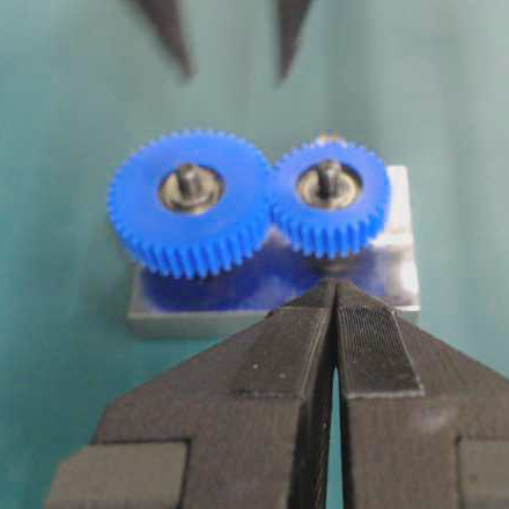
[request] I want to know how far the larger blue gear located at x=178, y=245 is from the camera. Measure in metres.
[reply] It's about 0.34m away.
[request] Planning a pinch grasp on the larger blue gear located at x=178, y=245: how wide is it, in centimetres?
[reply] Something like 8cm.
